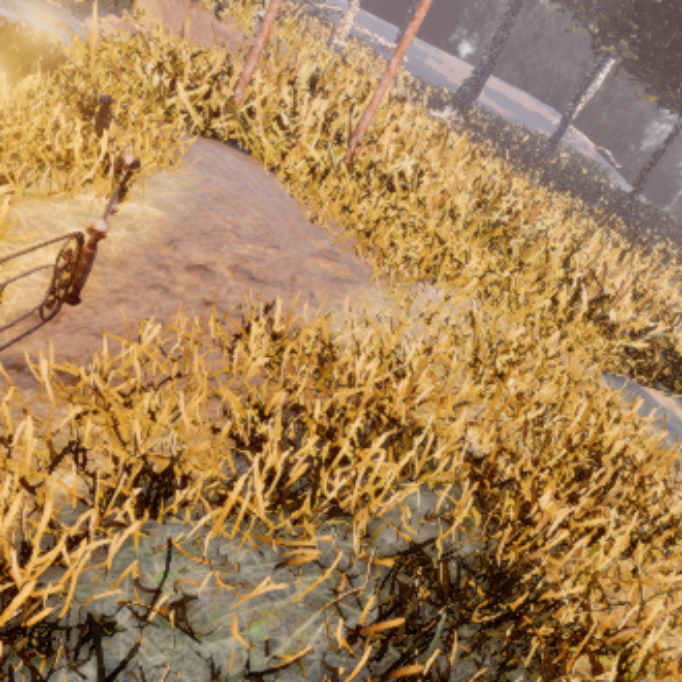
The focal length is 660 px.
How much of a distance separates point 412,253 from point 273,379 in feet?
13.7

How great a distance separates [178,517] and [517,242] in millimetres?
9996

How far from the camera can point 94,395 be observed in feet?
14.8

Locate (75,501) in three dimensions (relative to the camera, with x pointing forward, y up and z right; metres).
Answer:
(3.85, -0.95, -1.52)

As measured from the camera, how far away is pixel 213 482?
14.0 feet

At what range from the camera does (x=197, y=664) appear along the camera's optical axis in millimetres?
3102

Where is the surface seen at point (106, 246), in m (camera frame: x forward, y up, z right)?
(6.58, 0.80, -2.15)

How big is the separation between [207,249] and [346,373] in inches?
106

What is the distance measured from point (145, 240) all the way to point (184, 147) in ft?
12.9

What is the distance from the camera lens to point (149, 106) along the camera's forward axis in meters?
11.6

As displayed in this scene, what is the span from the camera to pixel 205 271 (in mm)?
6811

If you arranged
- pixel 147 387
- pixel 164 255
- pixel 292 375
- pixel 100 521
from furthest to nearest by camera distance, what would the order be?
pixel 164 255, pixel 292 375, pixel 147 387, pixel 100 521

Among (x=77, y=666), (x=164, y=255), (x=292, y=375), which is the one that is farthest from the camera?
(x=164, y=255)

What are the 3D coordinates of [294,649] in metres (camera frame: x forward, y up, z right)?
(3.25, -1.61, -0.24)

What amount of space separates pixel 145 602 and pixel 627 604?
285cm

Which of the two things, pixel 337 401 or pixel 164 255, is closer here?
pixel 337 401

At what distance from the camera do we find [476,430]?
5.51 m

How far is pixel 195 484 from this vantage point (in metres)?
3.81

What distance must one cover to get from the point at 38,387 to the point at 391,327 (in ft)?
10.5

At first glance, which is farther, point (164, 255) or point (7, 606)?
point (164, 255)

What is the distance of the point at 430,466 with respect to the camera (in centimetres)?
485

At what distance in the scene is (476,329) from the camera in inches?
273
